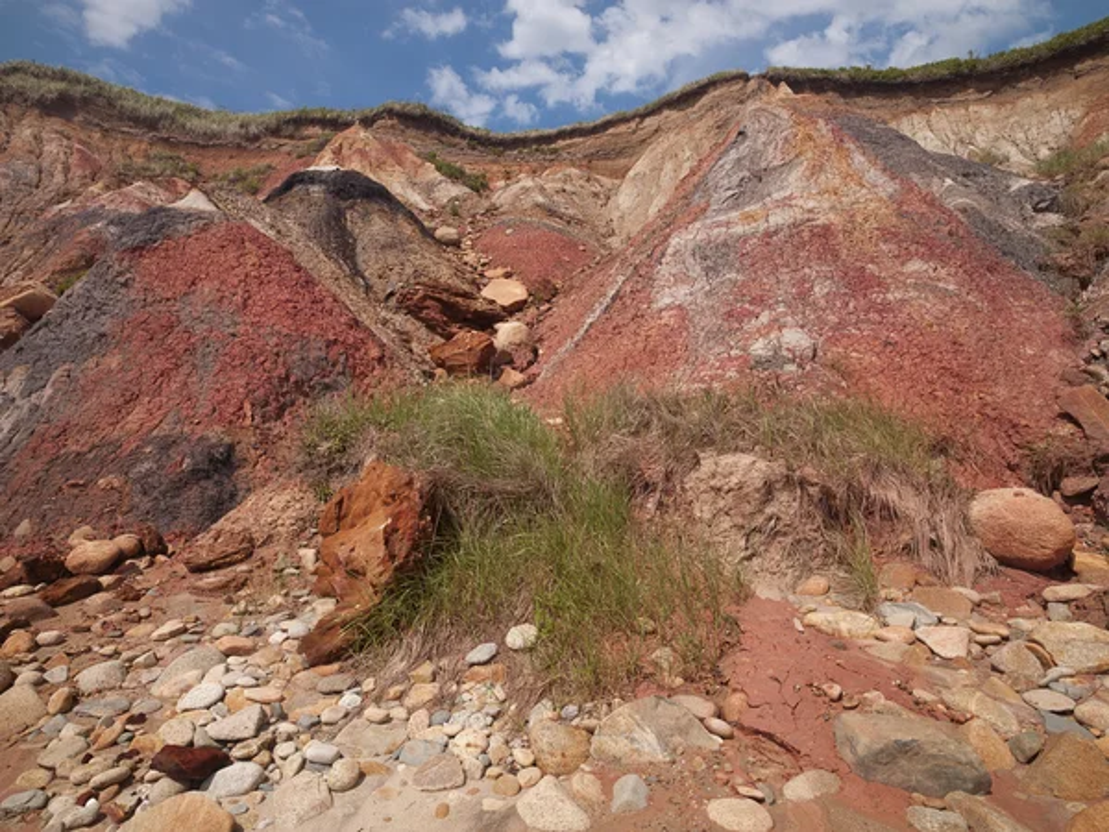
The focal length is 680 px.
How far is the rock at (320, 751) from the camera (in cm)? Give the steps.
Opposite edges: (303, 749), (341, 756)
Real span ~ 13.6 cm
Apparent span = sqrt((341 - 303)**2 + (756 - 749)**2) = 39 px
Distance = focal length * real span / apparent span = 680 * 13.6 / 39 = 237.1 cm
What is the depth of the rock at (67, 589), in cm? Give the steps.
Opposite edges: (41, 599), (98, 579)
Real span ~ 32.1 cm
Apparent span = sqrt((98 - 41)**2 + (599 - 579)**2) = 60 px
Distance = focal length * real span / apparent span = 680 * 32.1 / 60 = 363.8 cm
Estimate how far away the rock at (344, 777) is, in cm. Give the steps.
Opposite edges: (325, 775), (363, 775)
Real span ~ 12.9 cm
Apparent span = 363 - 325 = 38 px
Distance = focal length * real span / apparent span = 680 * 12.9 / 38 = 230.8 cm
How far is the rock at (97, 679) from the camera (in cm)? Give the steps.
Opposite edges: (74, 682), (126, 671)
Real span ~ 22.5 cm
Apparent span = sqrt((126 - 74)**2 + (682 - 671)**2) = 53 px
Distance = focal length * real span / apparent span = 680 * 22.5 / 53 = 288.7 cm
